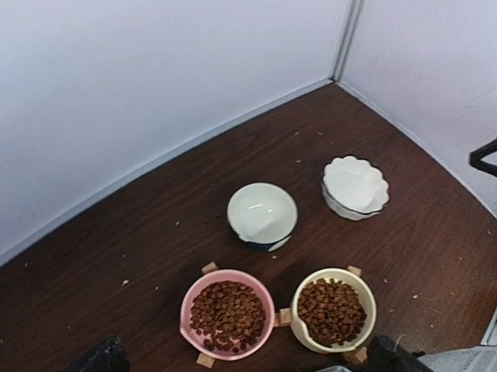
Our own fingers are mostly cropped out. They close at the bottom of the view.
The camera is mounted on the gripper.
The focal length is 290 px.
**How much farther forward along the gripper's pointing direction is the cream bowl seen at [333, 309] than the fingertips? Reply in plain English.**
The approach depth from the fingertips to the cream bowl seen at [333, 309] is about 23.3 cm.

**I need to center on the pink bowl seen at [227, 314]. Shift left or right? Reply in plain English.**
Relative to the end effector, the pink bowl seen at [227, 314] falls on the left.

**What is the depth gap between the gripper fingertips and the pink bowl seen at [227, 314], along the approach direction only? Reply in plain English.**
Along the tool axis, the pink bowl seen at [227, 314] sits beyond the tool tip by 22.8 cm.

**Do you need to move left to be aligned with the cream bowl seen at [333, 309]? Answer yes or no.**
No.

